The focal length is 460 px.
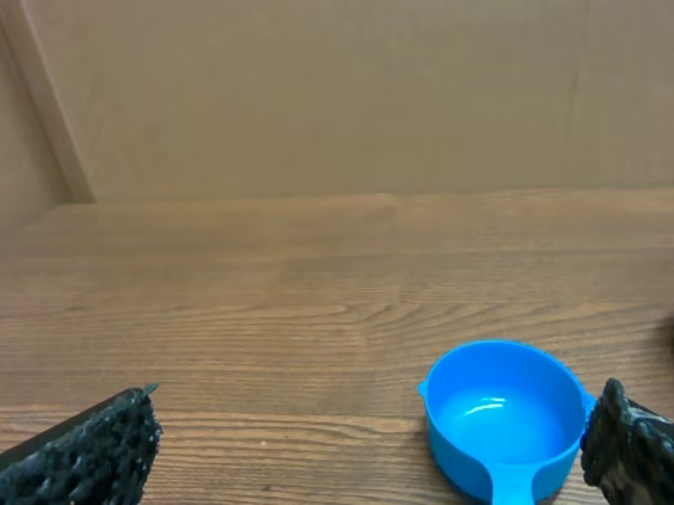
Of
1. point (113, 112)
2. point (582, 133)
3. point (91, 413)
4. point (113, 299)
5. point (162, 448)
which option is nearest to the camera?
point (91, 413)

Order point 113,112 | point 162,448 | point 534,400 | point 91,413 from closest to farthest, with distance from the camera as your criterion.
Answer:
point 91,413
point 534,400
point 162,448
point 113,112

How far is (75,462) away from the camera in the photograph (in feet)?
0.249

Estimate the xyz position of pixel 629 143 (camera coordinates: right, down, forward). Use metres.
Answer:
(0.364, -0.136, 0.533)

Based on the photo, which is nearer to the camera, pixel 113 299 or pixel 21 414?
pixel 21 414

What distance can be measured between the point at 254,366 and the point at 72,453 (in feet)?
0.938

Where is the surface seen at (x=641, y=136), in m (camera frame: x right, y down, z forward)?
(0.375, -0.143, 0.527)

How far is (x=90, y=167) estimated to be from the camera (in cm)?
67.8

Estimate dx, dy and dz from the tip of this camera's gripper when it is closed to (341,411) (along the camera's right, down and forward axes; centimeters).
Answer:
(-0.4, 7.2, 21.0)

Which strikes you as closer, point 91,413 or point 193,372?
point 91,413

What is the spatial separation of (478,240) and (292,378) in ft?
0.835

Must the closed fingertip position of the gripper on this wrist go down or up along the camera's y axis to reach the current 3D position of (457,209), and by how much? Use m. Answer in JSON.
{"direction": "up", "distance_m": 0.086}

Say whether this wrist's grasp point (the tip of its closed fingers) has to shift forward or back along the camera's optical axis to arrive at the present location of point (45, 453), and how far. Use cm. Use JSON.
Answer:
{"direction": "back", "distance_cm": 2.4}

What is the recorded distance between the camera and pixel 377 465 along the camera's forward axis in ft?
0.876

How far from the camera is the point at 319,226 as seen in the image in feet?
1.814

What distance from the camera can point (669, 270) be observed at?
1.277ft

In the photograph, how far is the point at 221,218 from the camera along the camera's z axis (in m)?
0.608

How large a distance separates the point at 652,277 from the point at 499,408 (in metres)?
0.222

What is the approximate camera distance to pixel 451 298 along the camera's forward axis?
397mm

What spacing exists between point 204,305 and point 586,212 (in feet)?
1.403

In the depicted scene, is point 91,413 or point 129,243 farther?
point 129,243

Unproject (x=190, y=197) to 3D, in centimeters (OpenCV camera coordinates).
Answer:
(-20.8, -7.9, 67.5)

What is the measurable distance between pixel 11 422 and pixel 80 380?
47 mm

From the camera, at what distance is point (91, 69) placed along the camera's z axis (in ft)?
1.981

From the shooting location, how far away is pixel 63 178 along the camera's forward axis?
69.7 cm

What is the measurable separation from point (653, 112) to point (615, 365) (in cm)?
37.2

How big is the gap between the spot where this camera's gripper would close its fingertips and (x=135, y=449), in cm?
4.7
